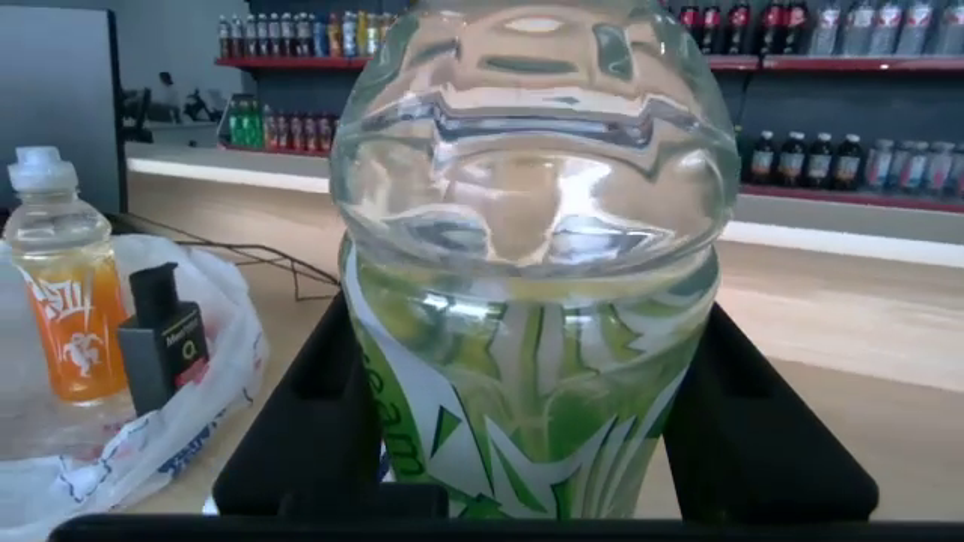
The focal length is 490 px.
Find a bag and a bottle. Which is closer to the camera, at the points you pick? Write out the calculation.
Bag: at (57, 488), depth ≈ 32.9 cm
Bottle: at (57, 231), depth ≈ 38.5 cm
Depths: 32.9 < 38.5
Closer: bag
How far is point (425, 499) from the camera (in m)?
0.06
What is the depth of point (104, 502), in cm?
32.3
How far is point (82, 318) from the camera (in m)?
0.41
